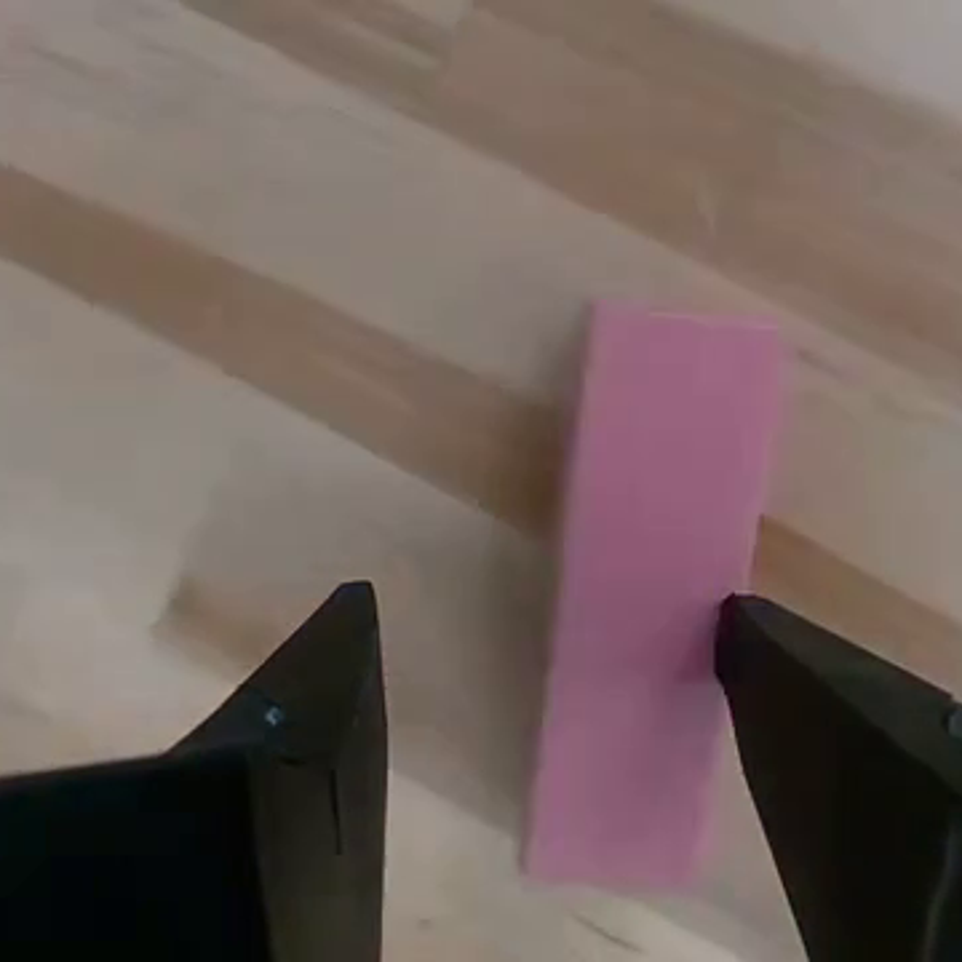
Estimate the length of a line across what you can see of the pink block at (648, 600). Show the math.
Actual size ≈ 7.5 cm
Opposite edges: (603, 882), (693, 320)
Size in the image = √((693 − 603)² + (882 − 320)²) = 569 px
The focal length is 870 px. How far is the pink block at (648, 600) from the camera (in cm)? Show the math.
Depth = focal length × actual size ÷ size in the image = 870 × 7.5 ÷ 569 = 11.5 cm
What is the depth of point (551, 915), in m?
0.134
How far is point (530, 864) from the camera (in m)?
0.118
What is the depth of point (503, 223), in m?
0.119
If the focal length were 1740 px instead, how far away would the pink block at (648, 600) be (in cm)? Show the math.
Depth = focal length × actual size ÷ size in the image = 1740 × 7.5 ÷ 569 = 22.9 cm
